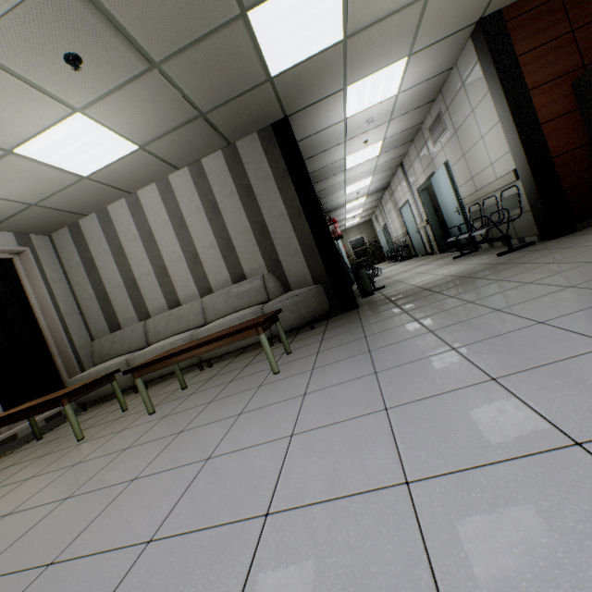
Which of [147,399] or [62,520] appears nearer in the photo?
[62,520]

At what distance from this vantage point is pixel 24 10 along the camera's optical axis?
2.16m

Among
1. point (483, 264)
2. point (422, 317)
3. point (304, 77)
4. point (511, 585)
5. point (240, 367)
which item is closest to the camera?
point (511, 585)

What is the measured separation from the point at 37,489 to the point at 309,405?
2125mm

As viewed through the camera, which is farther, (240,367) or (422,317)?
(240,367)

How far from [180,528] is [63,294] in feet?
19.6

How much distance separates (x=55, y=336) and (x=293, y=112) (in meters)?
5.58

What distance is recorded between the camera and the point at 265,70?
3.62 m

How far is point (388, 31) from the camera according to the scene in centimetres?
374

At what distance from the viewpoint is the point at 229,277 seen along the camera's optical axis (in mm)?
5184

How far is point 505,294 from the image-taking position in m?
2.55

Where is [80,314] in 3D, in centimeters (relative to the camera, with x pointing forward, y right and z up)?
(575, -419, -37)

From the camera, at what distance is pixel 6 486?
252 centimetres

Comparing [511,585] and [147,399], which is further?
[147,399]

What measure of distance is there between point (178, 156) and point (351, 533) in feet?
17.2

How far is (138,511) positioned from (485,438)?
1.52 meters

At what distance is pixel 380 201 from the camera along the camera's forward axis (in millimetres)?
15828

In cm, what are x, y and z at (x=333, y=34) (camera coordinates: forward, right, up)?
(346, 44, 305)

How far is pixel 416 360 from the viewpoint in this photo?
6.17ft

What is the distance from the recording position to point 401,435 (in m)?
1.20

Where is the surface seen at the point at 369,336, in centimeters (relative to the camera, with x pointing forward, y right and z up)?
(288, 72, -39)

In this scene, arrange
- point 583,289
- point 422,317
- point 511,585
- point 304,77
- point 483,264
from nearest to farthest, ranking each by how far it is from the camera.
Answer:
point 511,585
point 583,289
point 422,317
point 304,77
point 483,264

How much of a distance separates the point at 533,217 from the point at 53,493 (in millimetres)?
6391
